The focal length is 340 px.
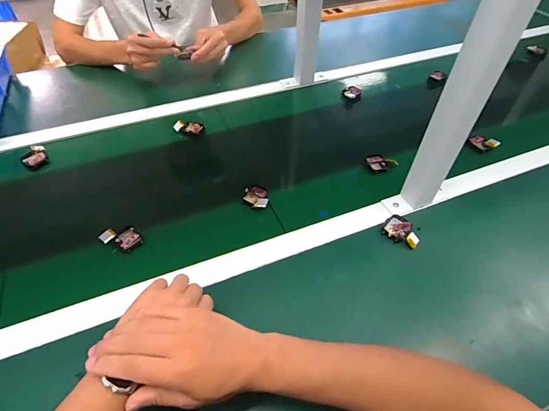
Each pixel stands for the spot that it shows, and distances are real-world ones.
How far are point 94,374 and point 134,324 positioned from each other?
0.049 metres

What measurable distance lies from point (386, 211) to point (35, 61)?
2369mm

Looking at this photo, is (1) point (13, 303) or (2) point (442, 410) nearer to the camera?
(2) point (442, 410)

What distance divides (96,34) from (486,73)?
102.44 inches

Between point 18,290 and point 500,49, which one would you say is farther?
point 18,290

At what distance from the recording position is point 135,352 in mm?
299

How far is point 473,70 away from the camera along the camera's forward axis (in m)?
0.408

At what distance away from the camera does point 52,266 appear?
521 mm

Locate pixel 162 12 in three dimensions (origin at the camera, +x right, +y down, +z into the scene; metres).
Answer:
(-0.306, -0.526, 0.934)

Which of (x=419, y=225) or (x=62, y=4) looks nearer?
(x=419, y=225)

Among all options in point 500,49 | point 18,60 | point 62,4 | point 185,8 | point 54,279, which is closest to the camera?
point 500,49

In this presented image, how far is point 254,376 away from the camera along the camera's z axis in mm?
324

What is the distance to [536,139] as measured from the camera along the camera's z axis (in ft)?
3.900

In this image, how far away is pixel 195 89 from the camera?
0.890 metres

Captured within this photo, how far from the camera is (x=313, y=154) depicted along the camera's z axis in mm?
994

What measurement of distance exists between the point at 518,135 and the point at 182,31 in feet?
4.099

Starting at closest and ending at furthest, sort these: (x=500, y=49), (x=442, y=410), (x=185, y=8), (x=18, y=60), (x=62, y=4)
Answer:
(x=442, y=410) → (x=500, y=49) → (x=62, y=4) → (x=185, y=8) → (x=18, y=60)

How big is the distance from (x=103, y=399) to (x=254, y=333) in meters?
0.143

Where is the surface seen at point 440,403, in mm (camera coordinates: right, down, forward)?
(153, 183, 316)

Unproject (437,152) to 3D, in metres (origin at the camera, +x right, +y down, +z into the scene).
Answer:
(0.237, -0.078, 0.500)

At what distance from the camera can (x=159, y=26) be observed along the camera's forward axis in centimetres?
96.0

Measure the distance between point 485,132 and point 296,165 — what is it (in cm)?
95.0

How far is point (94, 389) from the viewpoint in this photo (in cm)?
29.7
